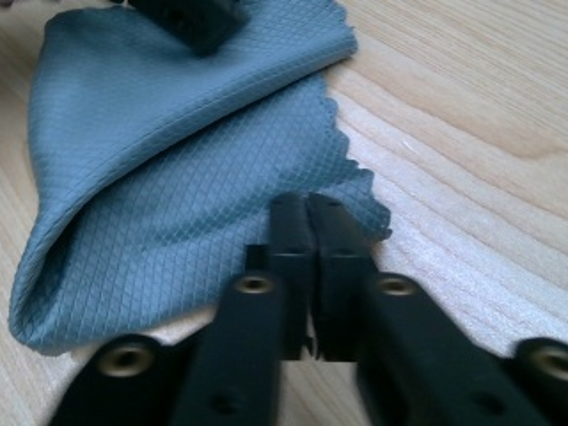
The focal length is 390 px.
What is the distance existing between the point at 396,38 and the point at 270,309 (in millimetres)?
137

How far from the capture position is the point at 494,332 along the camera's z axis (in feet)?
0.357

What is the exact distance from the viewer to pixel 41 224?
0.098 meters

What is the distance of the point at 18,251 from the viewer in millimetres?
131

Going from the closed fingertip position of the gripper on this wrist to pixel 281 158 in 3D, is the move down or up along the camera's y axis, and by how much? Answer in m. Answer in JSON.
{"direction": "up", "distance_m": 0.023}

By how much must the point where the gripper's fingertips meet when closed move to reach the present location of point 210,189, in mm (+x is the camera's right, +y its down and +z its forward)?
(-27, -14, 3)

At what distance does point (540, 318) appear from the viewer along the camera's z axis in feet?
0.359

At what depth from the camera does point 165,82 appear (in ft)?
0.443

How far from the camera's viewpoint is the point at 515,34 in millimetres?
154

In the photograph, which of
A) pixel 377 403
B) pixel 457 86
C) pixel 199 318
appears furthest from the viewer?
pixel 457 86

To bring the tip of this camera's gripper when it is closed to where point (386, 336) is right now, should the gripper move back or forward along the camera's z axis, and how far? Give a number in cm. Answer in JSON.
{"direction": "back", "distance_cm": 5.0}

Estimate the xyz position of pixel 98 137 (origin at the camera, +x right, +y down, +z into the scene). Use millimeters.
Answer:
(-58, -23, 118)

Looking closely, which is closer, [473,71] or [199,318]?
[199,318]

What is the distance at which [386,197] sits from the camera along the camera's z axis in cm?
12.8

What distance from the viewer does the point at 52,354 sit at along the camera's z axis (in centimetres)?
9.8

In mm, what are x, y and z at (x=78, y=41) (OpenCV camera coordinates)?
(-83, -69, 153)

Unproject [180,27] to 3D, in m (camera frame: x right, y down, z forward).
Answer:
(-0.035, -0.063, 0.130)

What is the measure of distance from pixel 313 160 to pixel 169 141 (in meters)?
0.044

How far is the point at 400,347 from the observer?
2.29 inches

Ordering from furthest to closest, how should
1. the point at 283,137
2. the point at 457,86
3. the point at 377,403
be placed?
the point at 457,86 → the point at 283,137 → the point at 377,403

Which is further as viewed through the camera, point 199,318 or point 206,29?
point 206,29

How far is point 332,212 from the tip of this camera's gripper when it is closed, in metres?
0.022

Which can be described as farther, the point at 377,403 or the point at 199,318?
the point at 199,318

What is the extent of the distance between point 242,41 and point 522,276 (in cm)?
12.5

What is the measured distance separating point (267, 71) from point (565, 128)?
0.341 ft

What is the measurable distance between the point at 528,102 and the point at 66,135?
0.528 feet
